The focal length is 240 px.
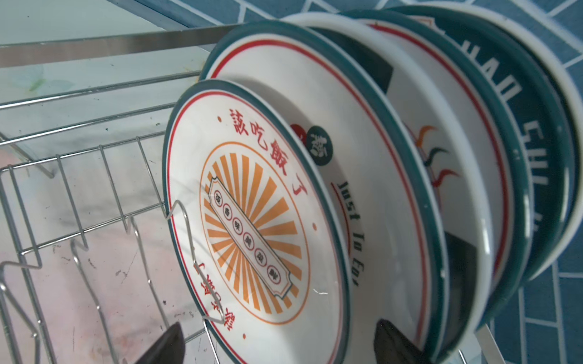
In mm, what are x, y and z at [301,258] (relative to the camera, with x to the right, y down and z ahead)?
(5, 36, 118)

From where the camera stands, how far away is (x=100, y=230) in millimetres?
206

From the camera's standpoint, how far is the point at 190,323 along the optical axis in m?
0.214

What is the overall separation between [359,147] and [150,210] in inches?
8.41

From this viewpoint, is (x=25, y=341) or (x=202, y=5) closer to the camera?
(x=25, y=341)

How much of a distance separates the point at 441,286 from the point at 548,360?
431 mm

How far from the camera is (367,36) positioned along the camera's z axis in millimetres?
96

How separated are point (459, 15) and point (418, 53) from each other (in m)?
0.042

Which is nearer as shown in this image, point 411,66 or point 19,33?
point 411,66

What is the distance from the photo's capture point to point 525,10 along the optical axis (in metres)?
0.233

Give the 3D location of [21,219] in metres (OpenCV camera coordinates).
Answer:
(-0.228, 0.030, 0.188)

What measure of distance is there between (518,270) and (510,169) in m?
0.038

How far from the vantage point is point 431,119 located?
0.294ft

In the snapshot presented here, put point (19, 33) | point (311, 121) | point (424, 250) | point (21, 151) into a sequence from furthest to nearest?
point (19, 33) → point (21, 151) → point (311, 121) → point (424, 250)

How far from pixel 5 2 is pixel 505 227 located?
0.423 m

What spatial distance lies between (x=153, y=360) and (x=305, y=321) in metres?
0.075

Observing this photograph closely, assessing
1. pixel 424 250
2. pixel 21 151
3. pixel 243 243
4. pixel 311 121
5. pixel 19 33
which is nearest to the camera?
pixel 424 250

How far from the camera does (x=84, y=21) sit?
0.250 metres

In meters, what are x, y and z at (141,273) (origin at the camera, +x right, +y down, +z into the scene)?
(-0.139, 0.080, 0.210)

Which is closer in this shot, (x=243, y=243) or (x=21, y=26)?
(x=243, y=243)

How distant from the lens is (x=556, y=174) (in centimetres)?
11.6

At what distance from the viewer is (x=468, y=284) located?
0.089 m

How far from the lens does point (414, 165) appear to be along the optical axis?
8.2cm
